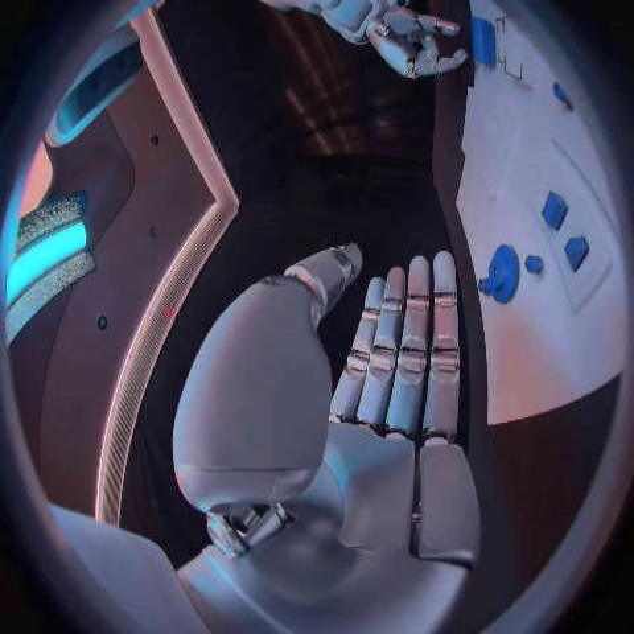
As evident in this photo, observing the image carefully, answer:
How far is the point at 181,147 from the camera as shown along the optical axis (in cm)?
104.4

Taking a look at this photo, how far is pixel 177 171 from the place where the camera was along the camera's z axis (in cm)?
107.6

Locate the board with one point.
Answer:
(592, 275)

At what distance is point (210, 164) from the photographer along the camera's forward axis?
51.81 inches

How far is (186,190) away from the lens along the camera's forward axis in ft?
3.893

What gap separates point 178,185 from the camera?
43.99 inches
